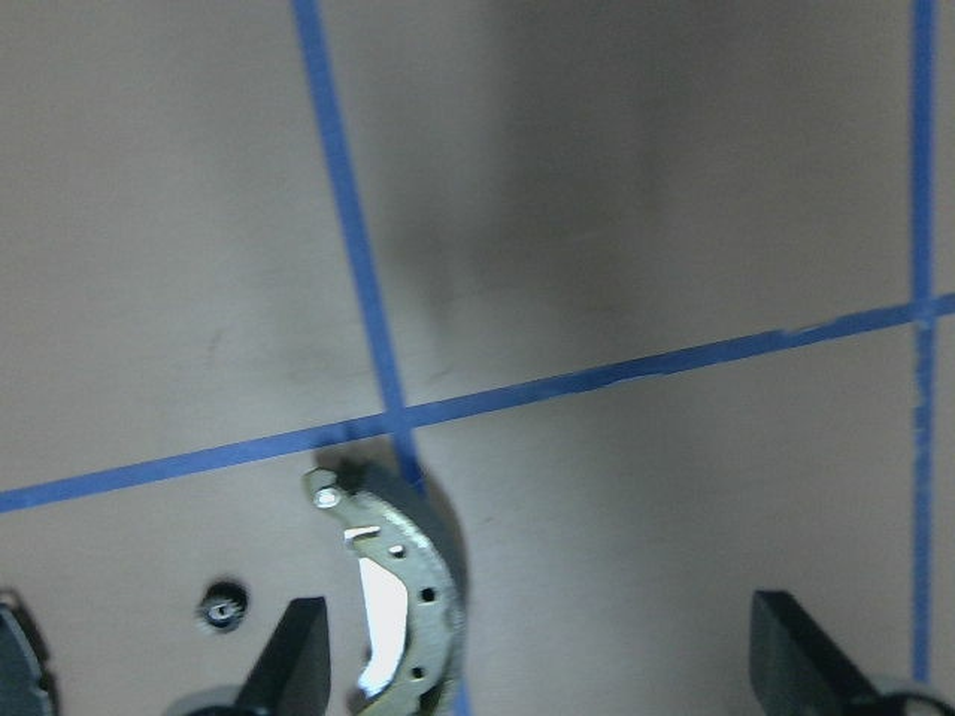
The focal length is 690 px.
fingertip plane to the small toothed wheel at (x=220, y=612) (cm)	16
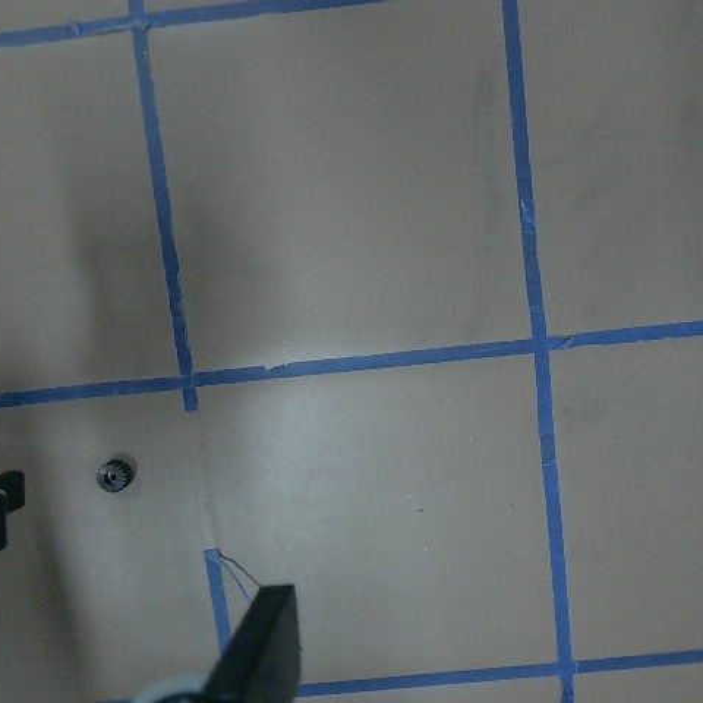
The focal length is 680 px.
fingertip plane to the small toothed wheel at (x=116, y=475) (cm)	31
